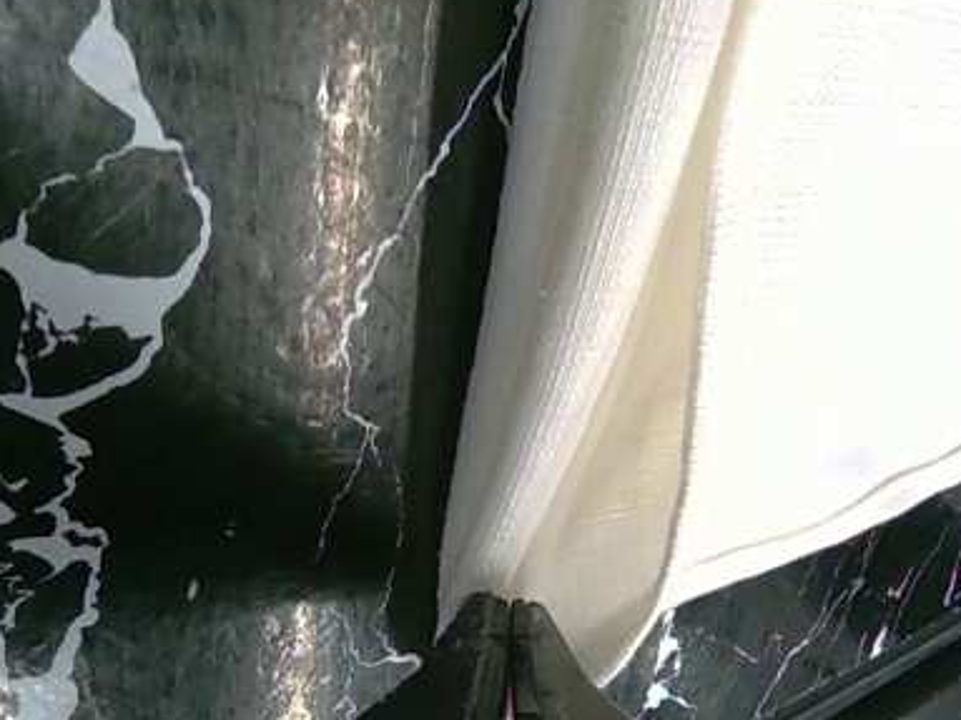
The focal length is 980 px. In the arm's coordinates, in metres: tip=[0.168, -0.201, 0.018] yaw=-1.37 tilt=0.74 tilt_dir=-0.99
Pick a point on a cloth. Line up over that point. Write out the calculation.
Cloth: pixel (859, 146)
Where the gripper would land: (508, 622)
Gap right in the image: about 0.085 m
Gap up in the image: about 0.056 m
Image right, in the arm's axes = (cos(yaw), sin(yaw)) = (cos(-1.37), sin(-1.37)) = (0.199, -0.980)
Image up, in the arm's axes = (-sin(yaw), cos(yaw)) = (0.980, 0.199)
Move = gap right * image right + gap up * image up = 0.085 * (0.199, -0.980) + 0.056 * (0.980, 0.199) = (0.072, -0.072) m
Target = tip + move = (0.168, -0.201) + (0.072, -0.072) = (0.240, -0.273) m
Distance to move = sqrt(0.072^2 + (-0.072)^2) = 0.102 m
Lined up to begin with (within 0.02 m)? 0.102 >= 0.02, so no
